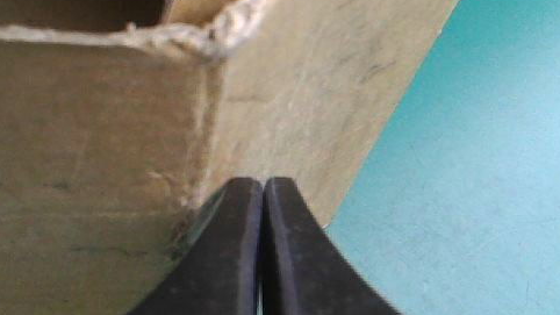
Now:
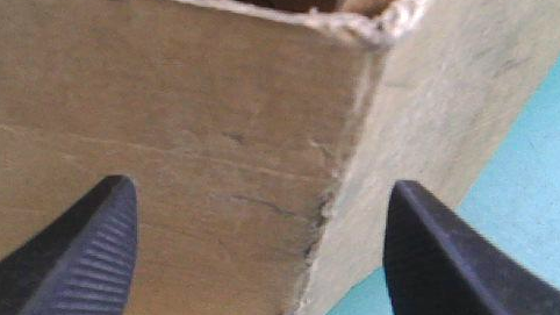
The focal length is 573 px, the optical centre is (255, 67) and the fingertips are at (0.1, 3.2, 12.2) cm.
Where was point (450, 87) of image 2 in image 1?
[314, 95]
